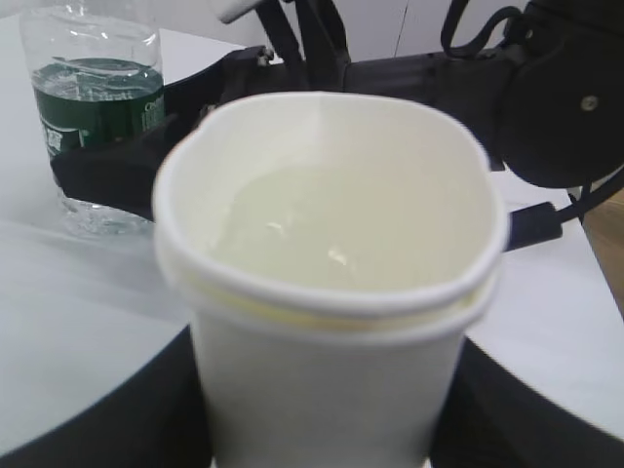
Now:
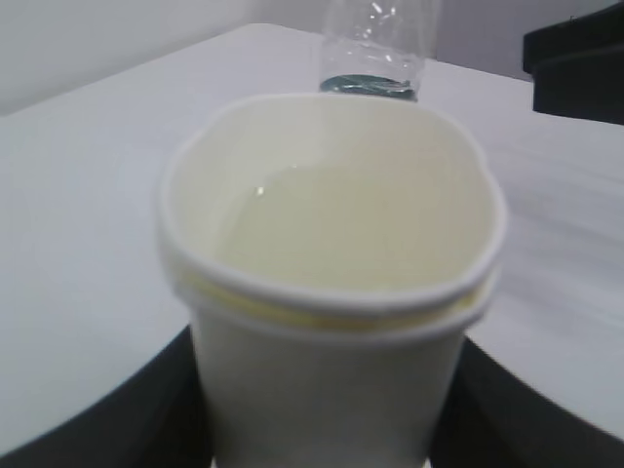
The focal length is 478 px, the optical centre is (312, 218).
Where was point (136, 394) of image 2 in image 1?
on the gripper
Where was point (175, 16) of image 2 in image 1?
out of view
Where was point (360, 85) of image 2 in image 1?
[72, 69]
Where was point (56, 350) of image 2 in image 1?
out of view
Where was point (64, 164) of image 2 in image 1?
out of view
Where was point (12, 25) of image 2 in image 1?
out of view
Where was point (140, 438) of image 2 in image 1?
on the gripper
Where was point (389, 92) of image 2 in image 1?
[112, 77]
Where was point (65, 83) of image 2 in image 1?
out of view
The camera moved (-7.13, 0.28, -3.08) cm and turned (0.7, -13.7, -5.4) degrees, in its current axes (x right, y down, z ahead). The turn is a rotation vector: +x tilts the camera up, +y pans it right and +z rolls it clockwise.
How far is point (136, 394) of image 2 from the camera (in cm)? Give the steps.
Match in image 1: it moves with the camera, so can't triangulate
Estimated depth ≈ 7.7 cm
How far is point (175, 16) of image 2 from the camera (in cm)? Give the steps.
Match in image 1: out of view, so can't triangulate
Estimated depth ≈ 53.2 cm
